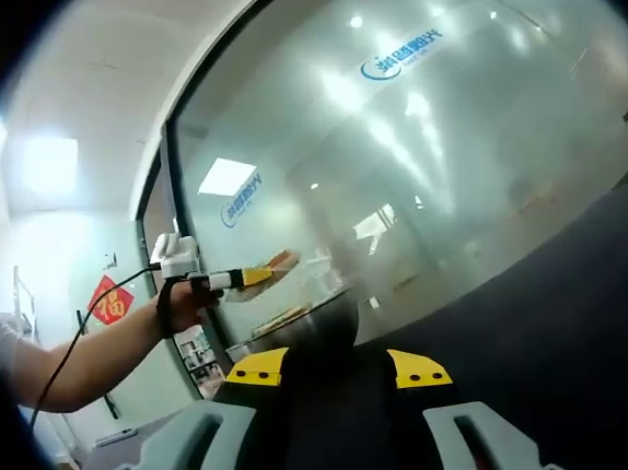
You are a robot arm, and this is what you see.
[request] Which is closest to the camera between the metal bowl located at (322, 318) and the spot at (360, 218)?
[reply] The metal bowl located at (322, 318).
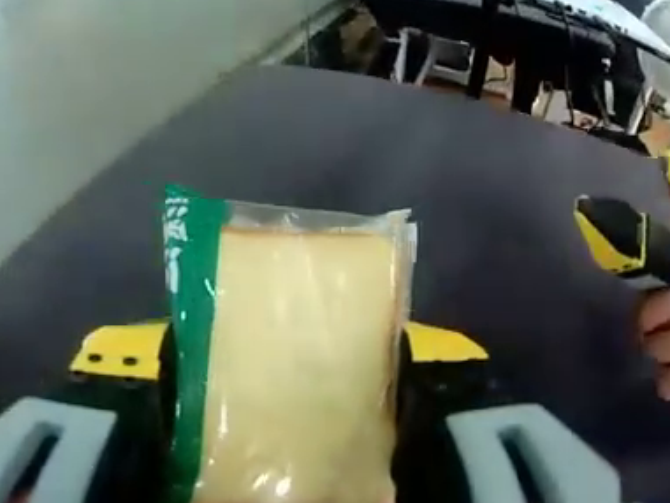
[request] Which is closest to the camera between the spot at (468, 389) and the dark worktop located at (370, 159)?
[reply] The spot at (468, 389).
